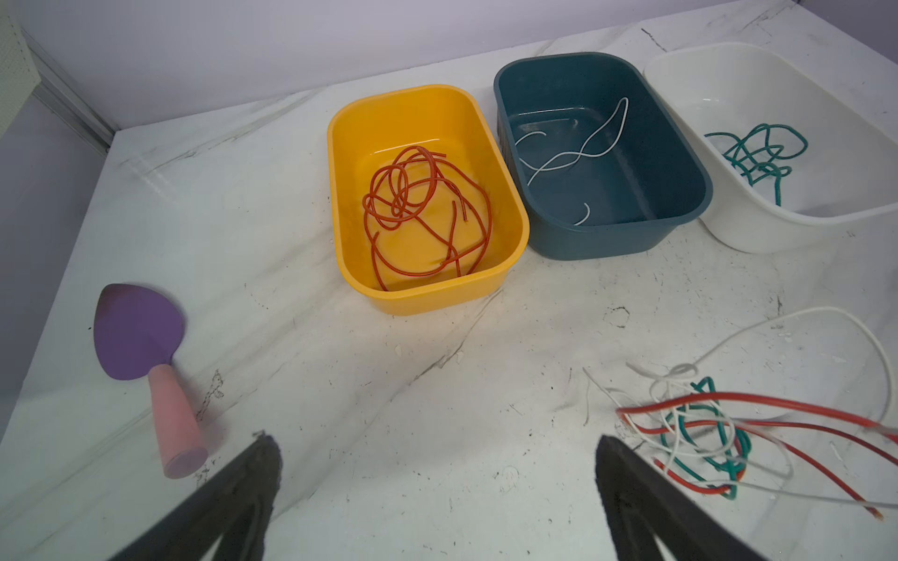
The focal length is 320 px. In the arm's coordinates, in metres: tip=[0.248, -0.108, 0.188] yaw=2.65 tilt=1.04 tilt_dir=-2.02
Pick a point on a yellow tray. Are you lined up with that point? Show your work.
Yellow tray: pixel (437, 299)
Spot straight below the gripper: (452, 480)
Error right in the image ≈ -0.009 m
Error up in the image ≈ 0.119 m
Image right, in the arm's axes = (cos(yaw), sin(yaw)) = (cos(2.65), sin(2.65)) = (-0.882, 0.472)
Image up, in the arm's axes = (-sin(yaw), cos(yaw)) = (-0.472, -0.882)
Move = error right · image right + error up · image up = -0.009 · (-0.882, 0.472) + 0.119 · (-0.472, -0.882) = (-0.048, -0.109) m
Goal = tip + move = (0.248, -0.108) + (-0.048, -0.109) = (0.200, -0.217) m
Length of the move = √((-0.048)² + (-0.109)²) = 0.119 m
Lined up (within 0.02 m)? 0.119 ≥ 0.02, so no
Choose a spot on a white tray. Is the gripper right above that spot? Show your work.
White tray: pixel (777, 230)
Spot straight below the gripper: (452, 480)
Error right in the image ≈ 0.287 m
Error up in the image ≈ 0.168 m
Image right, in the arm's axes = (cos(yaw), sin(yaw)) = (cos(2.65), sin(2.65)) = (-0.882, 0.472)
Image up, in the arm's axes = (-sin(yaw), cos(yaw)) = (-0.472, -0.882)
Move = error right · image right + error up · image up = 0.287 · (-0.882, 0.472) + 0.168 · (-0.472, -0.882) = (-0.332, -0.013) m
Goal = tip + move = (0.248, -0.108) + (-0.332, -0.013) = (-0.084, -0.121) m
Length of the move = √((-0.332)² + (-0.013)²) = 0.332 m
Lined up (within 0.02 m)? 0.332 ≥ 0.02, so no
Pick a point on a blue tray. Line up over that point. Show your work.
Blue tray: pixel (607, 245)
Spot straight below the gripper: (452, 480)
Error right in the image ≈ 0.146 m
Error up in the image ≈ 0.166 m
Image right, in the arm's axes = (cos(yaw), sin(yaw)) = (cos(2.65), sin(2.65)) = (-0.882, 0.472)
Image up, in the arm's axes = (-sin(yaw), cos(yaw)) = (-0.472, -0.882)
Move = error right · image right + error up · image up = 0.146 · (-0.882, 0.472) + 0.166 · (-0.472, -0.882) = (-0.207, -0.078) m
Goal = tip + move = (0.248, -0.108) + (-0.207, -0.078) = (0.041, -0.186) m
Length of the move = √((-0.207)² + (-0.078)²) = 0.221 m
Lined up before the move (within 0.02 m)? 0.221 ≥ 0.02, so no
